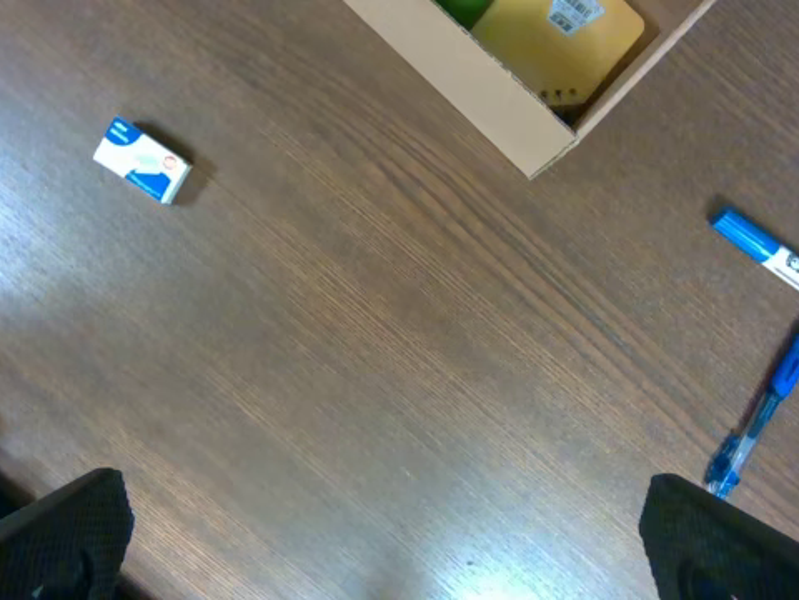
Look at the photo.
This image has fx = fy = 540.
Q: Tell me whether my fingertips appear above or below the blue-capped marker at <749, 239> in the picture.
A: below
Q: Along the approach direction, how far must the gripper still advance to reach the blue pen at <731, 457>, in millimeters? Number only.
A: 194
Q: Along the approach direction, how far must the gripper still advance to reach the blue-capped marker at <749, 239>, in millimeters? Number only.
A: 235
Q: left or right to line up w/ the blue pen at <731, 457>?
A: right
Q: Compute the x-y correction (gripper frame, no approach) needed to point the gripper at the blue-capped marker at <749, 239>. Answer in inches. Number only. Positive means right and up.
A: (+8.4, -1.1)
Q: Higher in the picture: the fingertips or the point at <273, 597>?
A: the fingertips
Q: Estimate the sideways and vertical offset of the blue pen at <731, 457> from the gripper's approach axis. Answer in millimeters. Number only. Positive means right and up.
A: (+214, -159)
